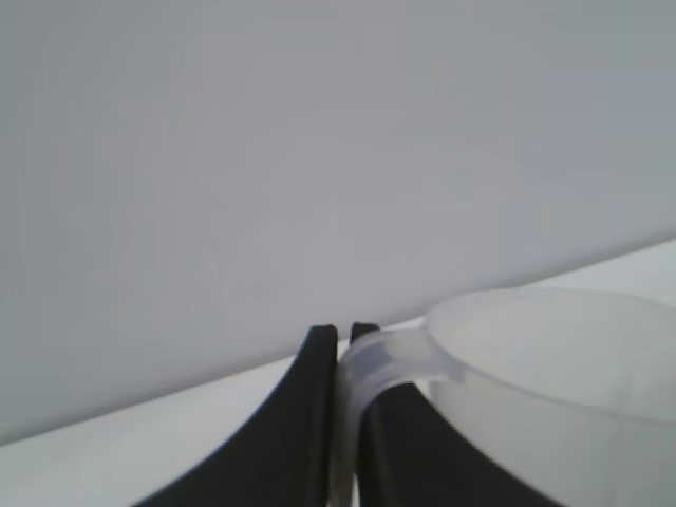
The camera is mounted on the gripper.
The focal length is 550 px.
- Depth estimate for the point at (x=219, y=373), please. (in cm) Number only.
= 37.7
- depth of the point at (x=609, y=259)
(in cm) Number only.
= 42.9
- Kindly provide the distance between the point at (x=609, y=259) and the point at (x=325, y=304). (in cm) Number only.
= 22.8
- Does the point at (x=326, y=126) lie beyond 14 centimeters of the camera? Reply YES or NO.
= YES
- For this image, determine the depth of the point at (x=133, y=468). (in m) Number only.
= 0.319
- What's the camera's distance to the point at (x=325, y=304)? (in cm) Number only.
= 37.8
